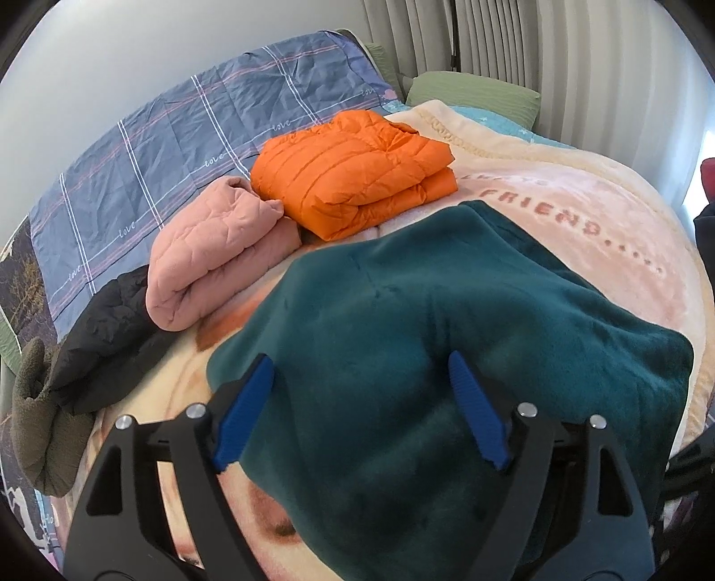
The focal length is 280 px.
Q1. How far does the camera sit from the plush teal garment at (447, 322)?
1: 7.5 cm
2: 11.9 cm
A1. 2: 11.9 cm

Q2. How far does the camera sit from point (400, 439)?
1: 9.9 cm
2: 18.2 cm
A2. 1: 9.9 cm

Q3. How far does the camera sit from point (309, 113)?
1: 157.3 cm
2: 82.8 cm
3: 43.6 cm
4: 299.0 cm
A3. 2: 82.8 cm

Q4. How far does the camera sit from point (178, 142)?
1: 107.9 cm
2: 67.5 cm
3: 26.4 cm
4: 42.2 cm
A4. 2: 67.5 cm

Q5. How far does the camera sit from point (443, 383)?
1: 2.9 cm
2: 5.6 cm
3: 10.9 cm
4: 21.2 cm
A5. 3: 10.9 cm

Q6. How far does the camera sit from point (531, 124)?
1: 40.6 cm
2: 24.6 cm
3: 67.2 cm
A6. 3: 67.2 cm

Q7. What distance is point (289, 304) from the camera at?
1: 7.7 cm
2: 44.8 cm
3: 24.9 cm
4: 13.8 cm
A7. 4: 13.8 cm

Q8. How far apart are point (262, 349) and the plush teal garment at (447, 322) in real space, point to point?
1: 9.0 cm
2: 19.0 cm
3: 40.2 cm
4: 85.2 cm
A8. 1: 9.0 cm

